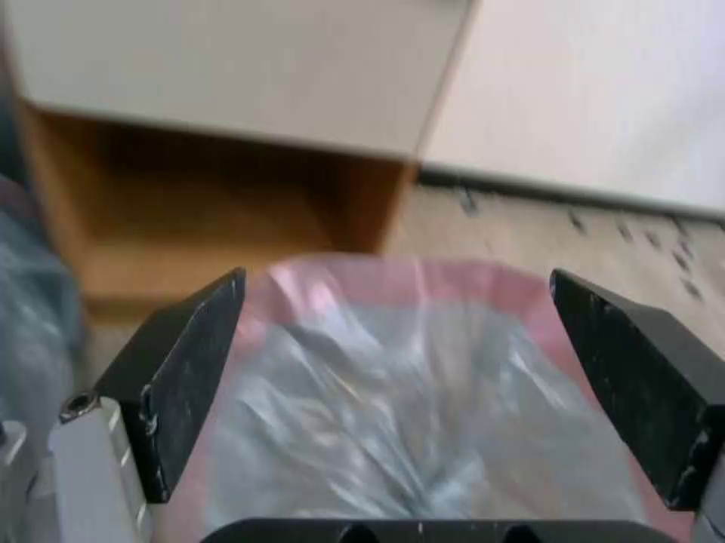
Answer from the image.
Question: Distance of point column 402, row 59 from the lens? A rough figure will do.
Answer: 36 cm

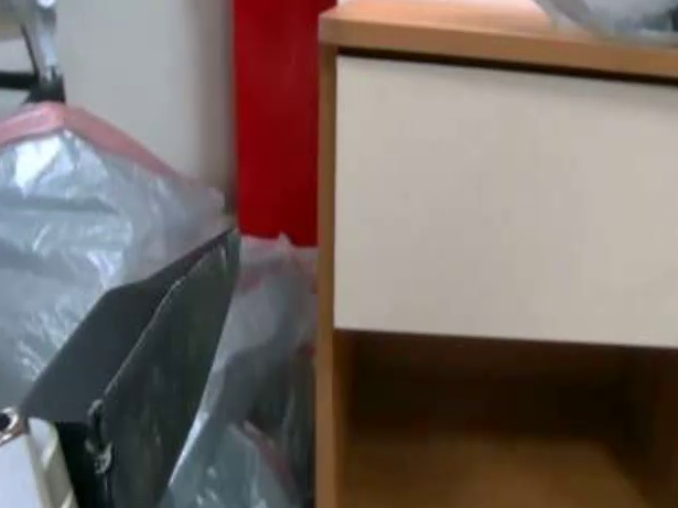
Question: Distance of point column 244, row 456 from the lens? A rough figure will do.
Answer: 50 cm

